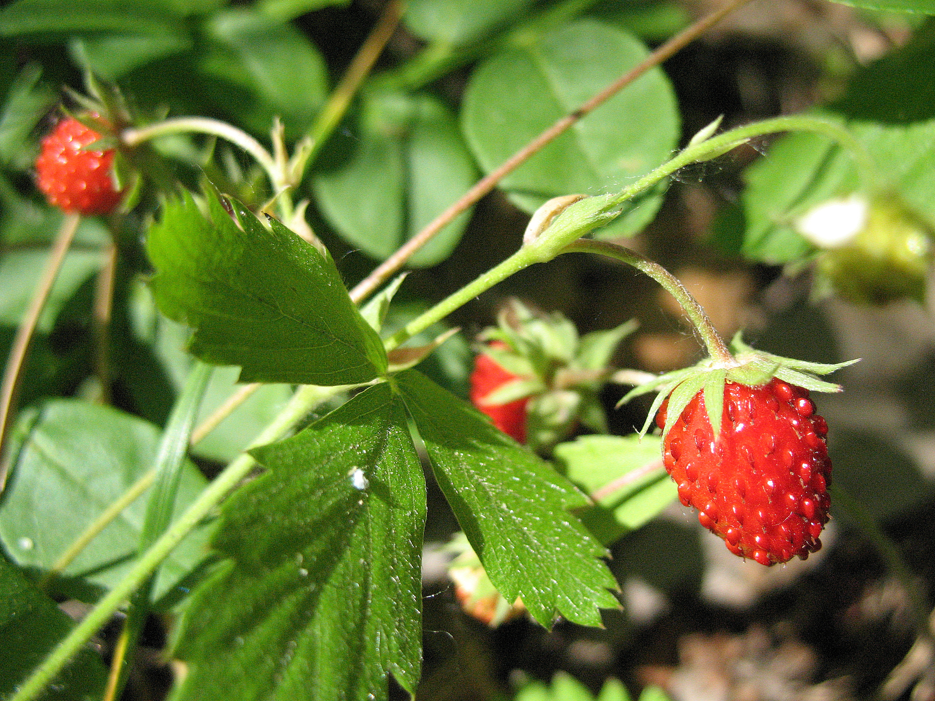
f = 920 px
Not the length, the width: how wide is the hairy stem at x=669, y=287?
I'd estimate 0.1cm.
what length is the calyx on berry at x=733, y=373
close to 1.7cm
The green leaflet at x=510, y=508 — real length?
Roughly 2.3cm at its longest.
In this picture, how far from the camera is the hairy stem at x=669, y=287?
Close to 6.5cm.
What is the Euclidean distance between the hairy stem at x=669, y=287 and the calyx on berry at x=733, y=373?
0.7cm or so.
